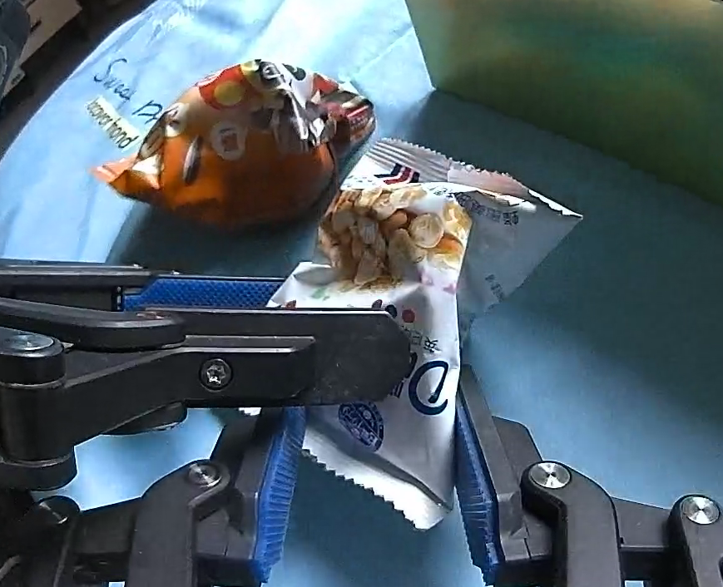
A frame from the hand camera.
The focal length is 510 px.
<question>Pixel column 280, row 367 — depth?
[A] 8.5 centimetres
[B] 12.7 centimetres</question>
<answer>[A]</answer>
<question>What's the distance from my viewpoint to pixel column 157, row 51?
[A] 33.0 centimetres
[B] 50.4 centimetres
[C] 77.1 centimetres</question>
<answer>[A]</answer>
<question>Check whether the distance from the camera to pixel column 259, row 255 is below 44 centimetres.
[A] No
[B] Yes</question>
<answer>[B]</answer>
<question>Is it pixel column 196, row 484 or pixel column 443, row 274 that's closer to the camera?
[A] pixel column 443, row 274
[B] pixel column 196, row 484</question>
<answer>[B]</answer>
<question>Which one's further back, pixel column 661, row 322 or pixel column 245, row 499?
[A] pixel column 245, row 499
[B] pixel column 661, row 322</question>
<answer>[B]</answer>
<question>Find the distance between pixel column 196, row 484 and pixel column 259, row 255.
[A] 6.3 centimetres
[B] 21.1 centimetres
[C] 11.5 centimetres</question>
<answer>[C]</answer>
